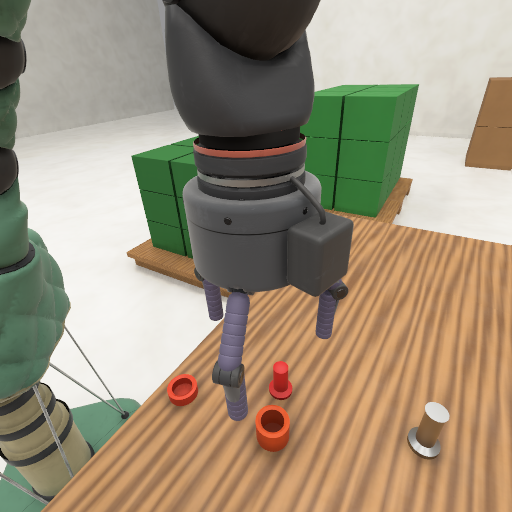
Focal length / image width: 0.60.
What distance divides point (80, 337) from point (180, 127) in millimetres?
7085

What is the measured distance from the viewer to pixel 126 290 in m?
2.134

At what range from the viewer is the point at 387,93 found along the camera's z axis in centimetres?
235.3

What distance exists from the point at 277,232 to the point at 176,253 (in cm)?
216.2

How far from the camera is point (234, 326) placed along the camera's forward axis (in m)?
0.180

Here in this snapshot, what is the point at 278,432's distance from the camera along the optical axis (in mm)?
459

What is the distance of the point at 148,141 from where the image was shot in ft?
21.163

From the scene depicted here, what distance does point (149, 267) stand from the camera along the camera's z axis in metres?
2.329

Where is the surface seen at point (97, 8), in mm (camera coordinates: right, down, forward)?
(-4135, -6457, 8185)

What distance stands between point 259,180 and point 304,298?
2.125ft

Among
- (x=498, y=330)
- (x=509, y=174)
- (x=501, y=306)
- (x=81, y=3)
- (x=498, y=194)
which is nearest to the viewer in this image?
(x=498, y=330)

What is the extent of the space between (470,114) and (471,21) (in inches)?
53.40

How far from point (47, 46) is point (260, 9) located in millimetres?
10073

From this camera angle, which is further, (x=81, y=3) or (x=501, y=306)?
(x=81, y=3)

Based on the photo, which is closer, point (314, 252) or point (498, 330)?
point (314, 252)

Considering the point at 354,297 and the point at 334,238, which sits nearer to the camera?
the point at 334,238

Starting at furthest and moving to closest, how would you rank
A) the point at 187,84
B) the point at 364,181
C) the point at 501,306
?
1. the point at 364,181
2. the point at 501,306
3. the point at 187,84

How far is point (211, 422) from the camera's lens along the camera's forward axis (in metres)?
0.517

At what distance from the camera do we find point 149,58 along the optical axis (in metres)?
9.845

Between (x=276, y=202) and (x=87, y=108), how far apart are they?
10391mm

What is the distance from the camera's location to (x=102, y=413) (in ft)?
3.812

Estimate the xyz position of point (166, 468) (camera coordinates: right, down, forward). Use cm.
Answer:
(-13.1, 31.2, 46.0)

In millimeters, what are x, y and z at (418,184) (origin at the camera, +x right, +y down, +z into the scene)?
(1901, -836, 3670)
